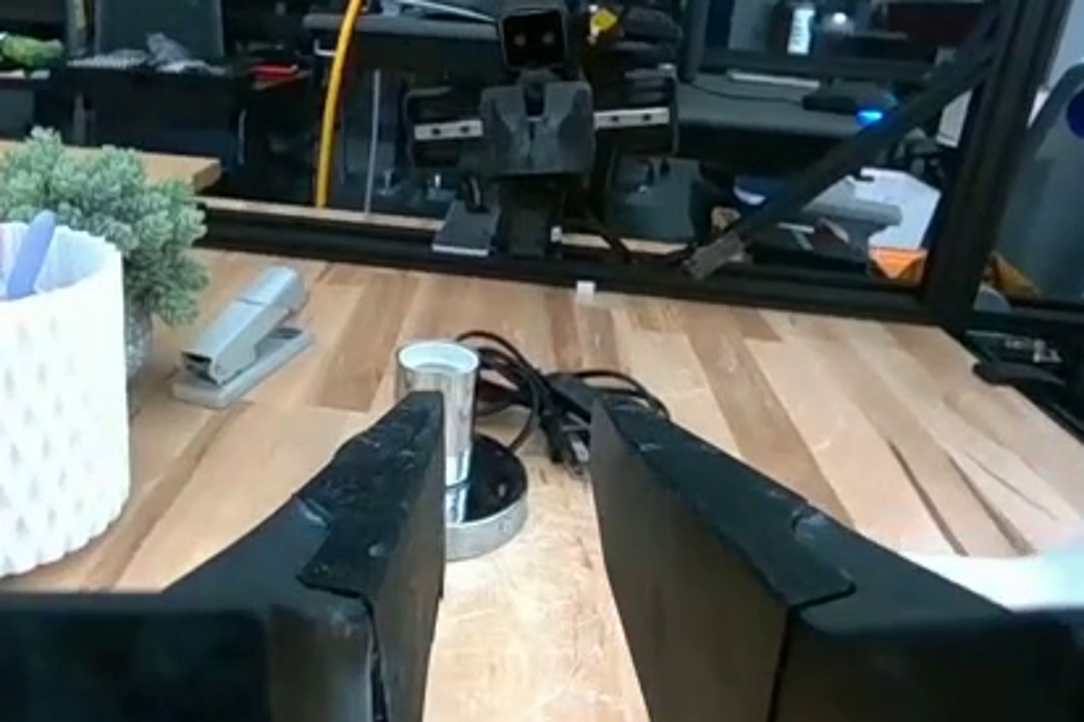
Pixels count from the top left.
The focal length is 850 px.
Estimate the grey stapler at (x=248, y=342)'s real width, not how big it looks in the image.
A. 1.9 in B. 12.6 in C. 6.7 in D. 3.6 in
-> A
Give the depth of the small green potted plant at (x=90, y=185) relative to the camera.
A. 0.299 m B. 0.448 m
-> B
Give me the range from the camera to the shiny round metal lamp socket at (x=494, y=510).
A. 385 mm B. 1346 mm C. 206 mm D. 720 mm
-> A
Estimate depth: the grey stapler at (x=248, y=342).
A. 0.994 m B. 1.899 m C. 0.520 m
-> C
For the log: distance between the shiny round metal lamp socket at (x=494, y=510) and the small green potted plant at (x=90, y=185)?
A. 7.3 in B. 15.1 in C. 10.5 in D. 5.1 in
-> C
